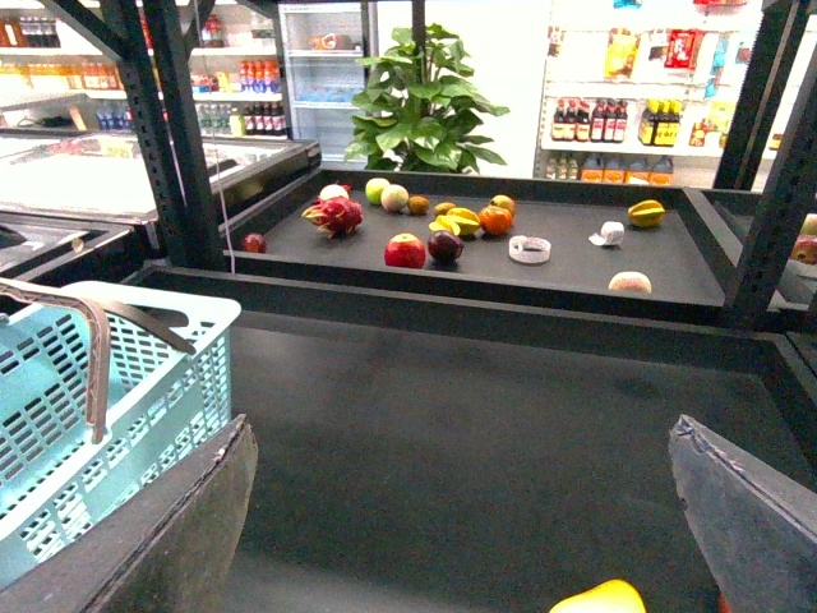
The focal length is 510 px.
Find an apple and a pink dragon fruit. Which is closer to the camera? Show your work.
Apple: pixel (404, 252), depth ≈ 114.7 cm
Pink dragon fruit: pixel (336, 216), depth ≈ 131.5 cm
Comparison: 114.7 < 131.5
Answer: apple
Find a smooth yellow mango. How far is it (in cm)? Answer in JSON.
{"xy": [610, 593], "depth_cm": 47.4}
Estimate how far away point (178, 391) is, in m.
0.532
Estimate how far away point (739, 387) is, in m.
0.801
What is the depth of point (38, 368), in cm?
63.9
